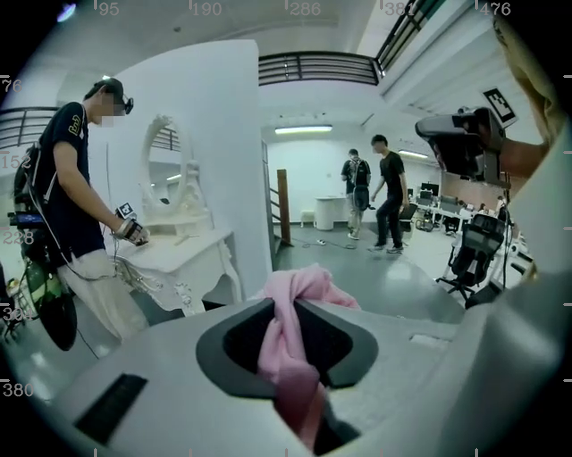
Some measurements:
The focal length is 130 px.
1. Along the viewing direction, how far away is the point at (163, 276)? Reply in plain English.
The point at (163, 276) appears at a camera distance of 38 cm.
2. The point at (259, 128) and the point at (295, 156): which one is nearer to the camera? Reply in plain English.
Comparing how far the point at (259, 128) and the point at (295, 156) are from the camera, the nearer is the point at (259, 128).
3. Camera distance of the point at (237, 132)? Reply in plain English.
The distance between the camera and the point at (237, 132) comes out to 64 cm.
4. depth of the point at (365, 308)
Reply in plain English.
Looking through the camera, the point at (365, 308) is about 108 cm away.
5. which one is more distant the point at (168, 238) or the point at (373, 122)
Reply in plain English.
Of the two, the point at (168, 238) and the point at (373, 122), the farther is the point at (373, 122).
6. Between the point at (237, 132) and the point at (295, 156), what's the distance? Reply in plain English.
The segment joining the point at (237, 132) and the point at (295, 156) has a length of 284 cm.
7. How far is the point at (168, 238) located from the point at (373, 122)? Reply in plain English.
Straight-line distance, the point at (168, 238) to the point at (373, 122): 398 cm.
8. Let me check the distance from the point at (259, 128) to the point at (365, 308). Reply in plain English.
Measured in 3D, the distance from the point at (259, 128) to the point at (365, 308) is 168 cm.
